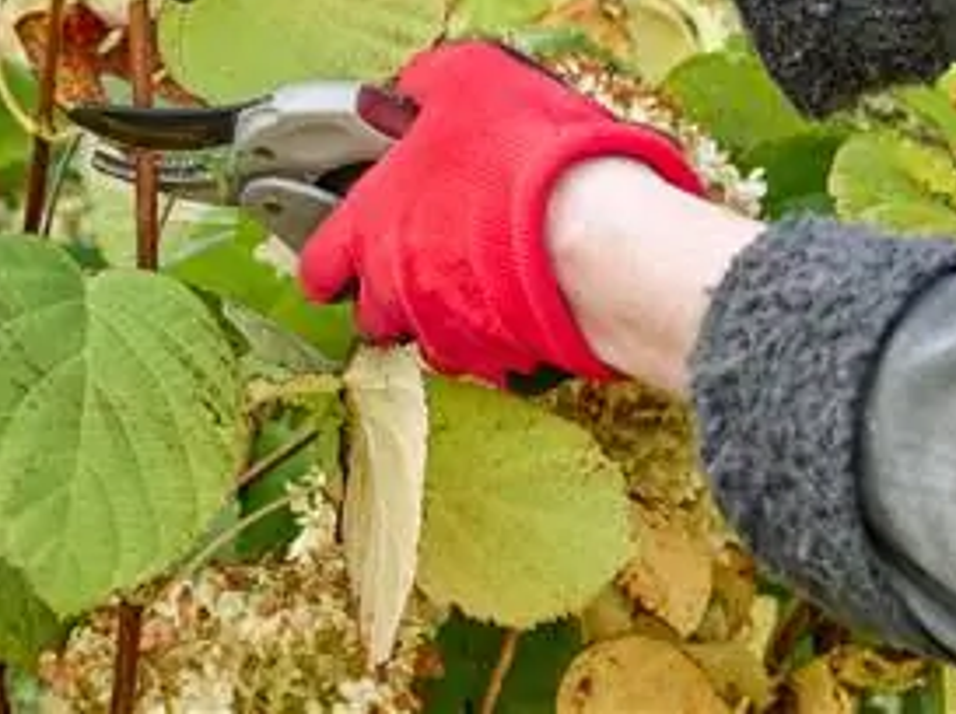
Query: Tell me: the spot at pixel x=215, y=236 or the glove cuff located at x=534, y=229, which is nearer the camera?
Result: the glove cuff located at x=534, y=229
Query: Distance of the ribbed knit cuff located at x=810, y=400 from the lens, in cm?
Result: 167.5 cm
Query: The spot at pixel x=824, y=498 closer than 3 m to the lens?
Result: yes
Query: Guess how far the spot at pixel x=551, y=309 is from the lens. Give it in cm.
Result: 176.3 cm
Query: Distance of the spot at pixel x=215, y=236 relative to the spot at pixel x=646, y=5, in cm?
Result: 43.2 cm
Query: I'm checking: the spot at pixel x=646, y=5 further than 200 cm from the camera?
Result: yes
